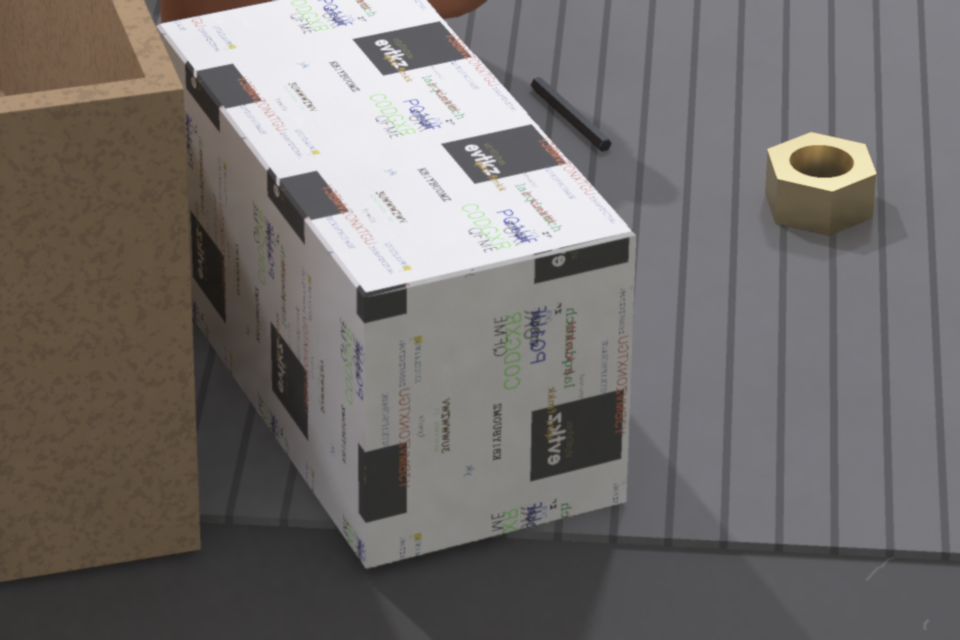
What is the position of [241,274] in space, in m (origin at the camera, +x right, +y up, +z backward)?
(-0.056, 0.011, -0.914)

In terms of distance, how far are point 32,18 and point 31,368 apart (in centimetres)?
15.7

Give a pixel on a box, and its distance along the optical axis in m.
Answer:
[403,273], 0.841 m

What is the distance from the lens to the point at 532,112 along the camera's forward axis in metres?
1.05

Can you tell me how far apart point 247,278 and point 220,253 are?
0.02 metres

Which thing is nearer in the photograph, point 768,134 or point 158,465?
point 158,465

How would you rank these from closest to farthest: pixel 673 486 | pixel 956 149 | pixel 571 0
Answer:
pixel 673 486 < pixel 956 149 < pixel 571 0

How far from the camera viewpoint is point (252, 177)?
0.89 meters

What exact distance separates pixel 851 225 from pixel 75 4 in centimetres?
21.9

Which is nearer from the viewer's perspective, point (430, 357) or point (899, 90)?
point (430, 357)

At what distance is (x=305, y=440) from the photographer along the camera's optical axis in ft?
2.94

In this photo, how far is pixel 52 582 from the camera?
2.867ft

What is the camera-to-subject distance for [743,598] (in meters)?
0.87

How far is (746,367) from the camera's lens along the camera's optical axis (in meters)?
0.94

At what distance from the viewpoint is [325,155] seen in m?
0.88

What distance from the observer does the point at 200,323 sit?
3.130ft

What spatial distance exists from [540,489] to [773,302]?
4.44 inches

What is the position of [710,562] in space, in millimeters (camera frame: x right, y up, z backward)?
(52, -55, -882)

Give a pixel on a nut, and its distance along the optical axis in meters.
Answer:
(820, 183), 0.991 meters
